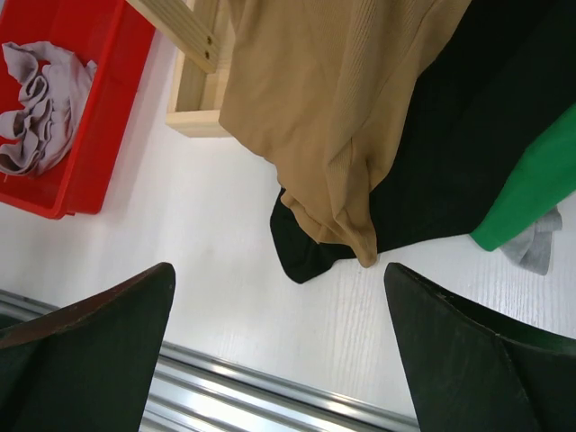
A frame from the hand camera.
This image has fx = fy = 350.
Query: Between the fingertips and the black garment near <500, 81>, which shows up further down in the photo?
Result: the fingertips
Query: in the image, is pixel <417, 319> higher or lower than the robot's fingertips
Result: lower
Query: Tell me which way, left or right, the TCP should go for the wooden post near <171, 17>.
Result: left
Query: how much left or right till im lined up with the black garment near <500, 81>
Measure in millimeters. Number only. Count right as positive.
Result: 133
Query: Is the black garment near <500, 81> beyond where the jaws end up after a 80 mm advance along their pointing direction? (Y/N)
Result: Y
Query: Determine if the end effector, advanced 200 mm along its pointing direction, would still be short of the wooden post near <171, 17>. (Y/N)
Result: Y
